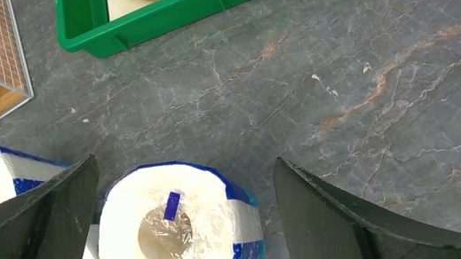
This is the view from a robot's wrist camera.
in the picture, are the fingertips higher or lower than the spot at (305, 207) The fingertips are higher in the picture.
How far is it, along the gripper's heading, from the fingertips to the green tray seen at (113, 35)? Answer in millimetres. 236 millimetres forward.
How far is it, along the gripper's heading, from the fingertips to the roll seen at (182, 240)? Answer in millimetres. 7 millimetres forward.
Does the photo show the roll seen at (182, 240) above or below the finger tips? The roll seen at (182, 240) appears below the finger tips in the photo.
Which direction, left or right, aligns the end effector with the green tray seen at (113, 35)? Should be left.
